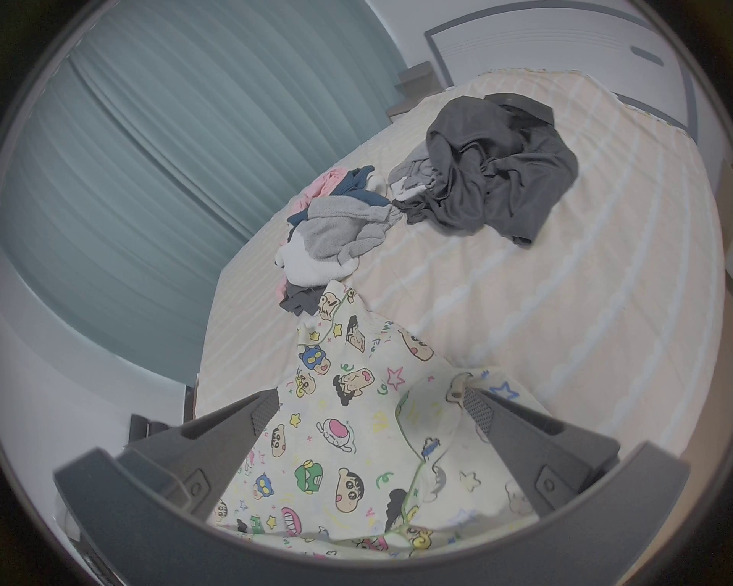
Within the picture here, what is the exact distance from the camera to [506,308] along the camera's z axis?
0.20 metres

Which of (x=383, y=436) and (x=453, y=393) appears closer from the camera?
(x=453, y=393)

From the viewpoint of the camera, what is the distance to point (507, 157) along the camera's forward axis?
0.23 metres

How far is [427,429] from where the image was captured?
14.2 cm

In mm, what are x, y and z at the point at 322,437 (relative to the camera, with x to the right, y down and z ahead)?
(-59, 191, 224)

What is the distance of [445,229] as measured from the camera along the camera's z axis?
0.995 feet

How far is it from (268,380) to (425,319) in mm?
312

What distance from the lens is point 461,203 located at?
265 millimetres

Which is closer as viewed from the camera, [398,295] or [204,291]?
[398,295]

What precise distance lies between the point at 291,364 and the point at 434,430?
10.53 inches

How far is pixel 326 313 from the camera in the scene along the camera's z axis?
1.068 ft

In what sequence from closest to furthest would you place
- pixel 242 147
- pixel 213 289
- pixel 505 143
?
pixel 505 143, pixel 242 147, pixel 213 289

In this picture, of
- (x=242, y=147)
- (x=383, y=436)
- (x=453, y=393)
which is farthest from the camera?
(x=242, y=147)

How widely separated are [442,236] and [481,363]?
21.0 cm

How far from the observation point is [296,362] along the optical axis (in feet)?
1.07

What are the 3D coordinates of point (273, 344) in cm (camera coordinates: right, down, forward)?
(-19.9, 10.9, 39.2)

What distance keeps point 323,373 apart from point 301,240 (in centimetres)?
24.9

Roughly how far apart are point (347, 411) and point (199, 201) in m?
1.38

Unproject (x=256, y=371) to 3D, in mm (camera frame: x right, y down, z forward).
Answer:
(-238, 169, 378)

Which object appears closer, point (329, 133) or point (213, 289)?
point (329, 133)

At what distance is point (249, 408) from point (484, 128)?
0.43 meters

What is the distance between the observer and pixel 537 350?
0.530 ft

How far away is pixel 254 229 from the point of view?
3.788 ft
